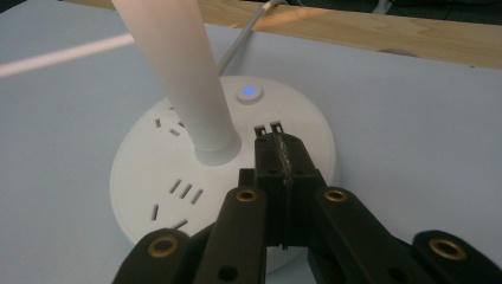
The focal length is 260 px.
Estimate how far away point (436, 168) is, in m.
0.14
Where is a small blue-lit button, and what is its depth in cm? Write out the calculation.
Pixel: (250, 92)
Opposite edges: (237, 95), (262, 95)
Apparent size = 262 - 237 = 25 px
Physical size ≈ 1.4 cm
Distance from the camera = focal length * physical size / apparent size = 260 * 1.4 / 25 = 14.6 cm
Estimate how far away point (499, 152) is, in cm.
14.0
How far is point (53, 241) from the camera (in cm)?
14.5
